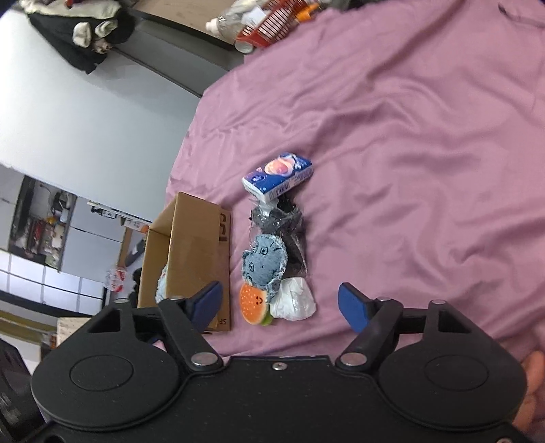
Operator: What is the distance between the surface at (102, 62) and the surface at (200, 196), measured point to point? (Unit: cm) A rough figure will do.
Robot: 143 centimetres.
Operator: Find out if the surface at (321, 177) is farther than 50 centimetres from the camera
Return a boolean.
Robot: False
Operator: For the surface at (414, 44) and the surface at (102, 62), which is farther from the camera?
Robot: The surface at (102, 62).
Operator: Quick one: depth of the surface at (149, 86)? (Unit: cm) A rough figure will do.
Robot: 131 centimetres.
Operator: Camera distance of the surface at (260, 201)? (Unit: cm) A rough figure will do.
Robot: 31 centimetres.
Operator: Would you say the surface at (200, 196) or the surface at (161, 224) is farther from the camera?
Robot: The surface at (200, 196).
